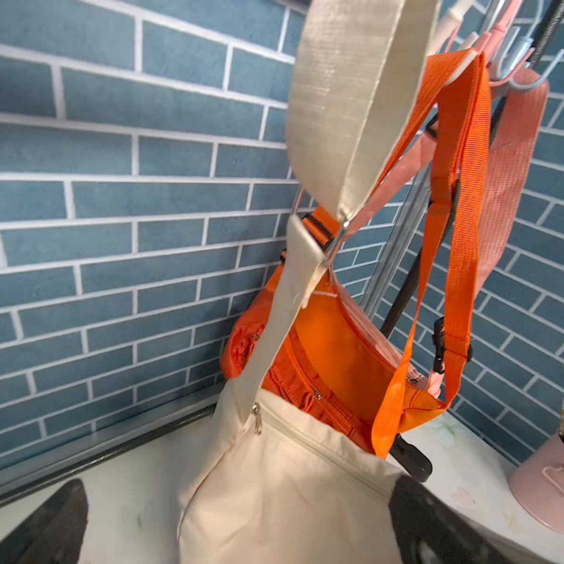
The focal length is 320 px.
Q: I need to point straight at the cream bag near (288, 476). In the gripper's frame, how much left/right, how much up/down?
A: Right 4.5 cm, down 17.4 cm.
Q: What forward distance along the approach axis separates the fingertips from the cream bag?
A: 12.7 cm.
